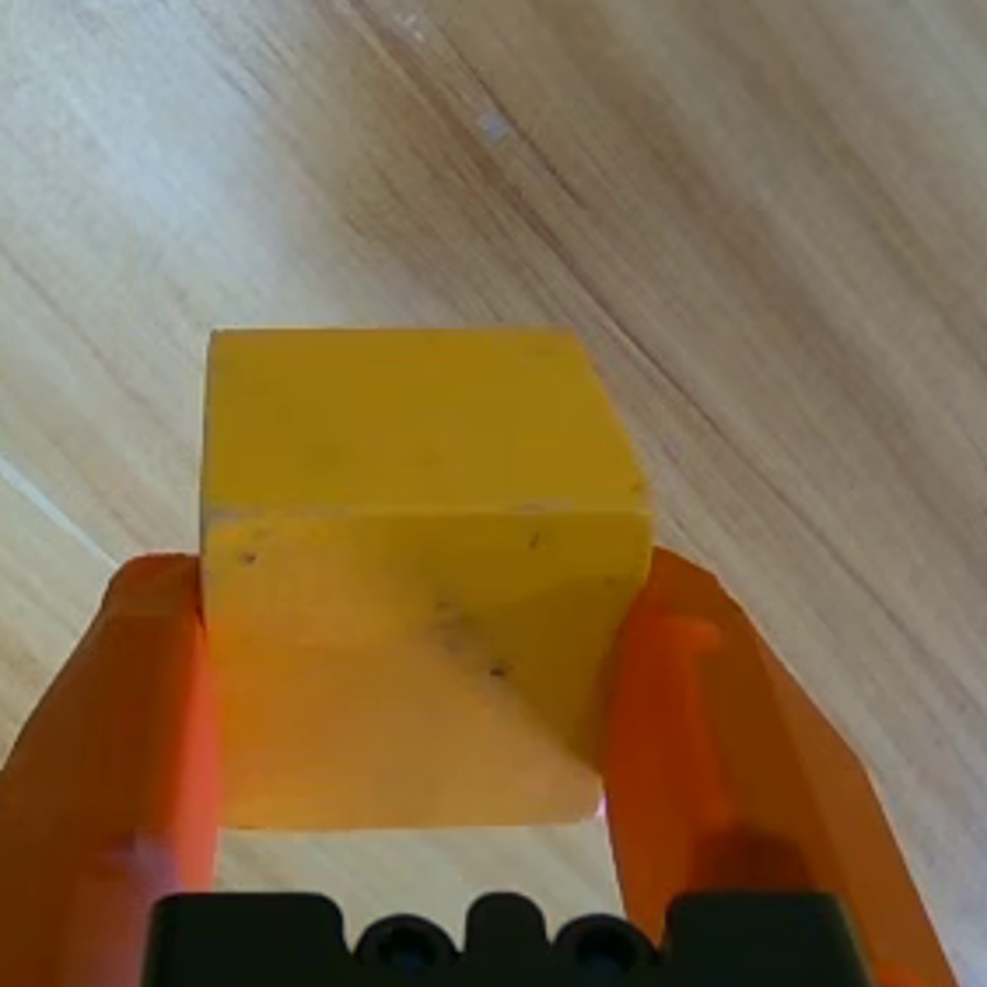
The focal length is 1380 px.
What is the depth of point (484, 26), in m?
0.200
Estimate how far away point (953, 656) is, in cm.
25.5
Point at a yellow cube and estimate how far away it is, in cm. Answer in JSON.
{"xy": [425, 498], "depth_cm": 12.5}
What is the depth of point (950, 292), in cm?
21.9
